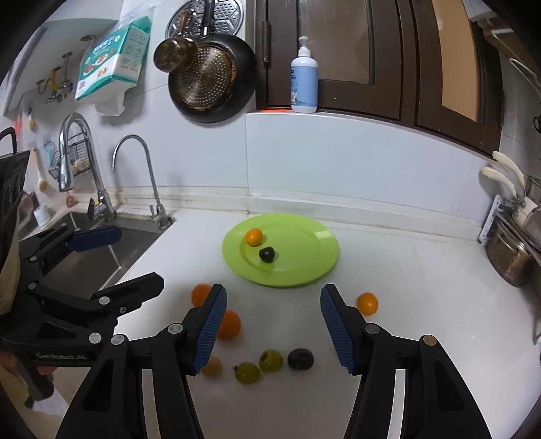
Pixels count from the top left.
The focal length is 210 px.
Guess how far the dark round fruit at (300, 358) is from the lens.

Approximately 7.9 in.

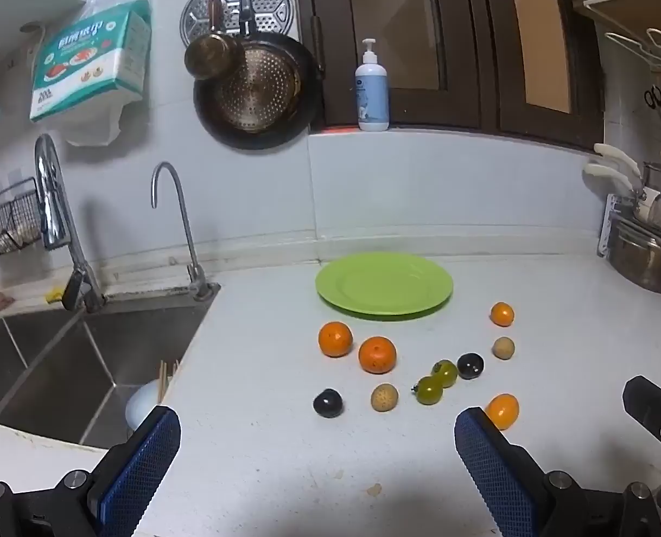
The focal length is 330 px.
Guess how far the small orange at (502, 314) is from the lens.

Approximately 16.1 in.

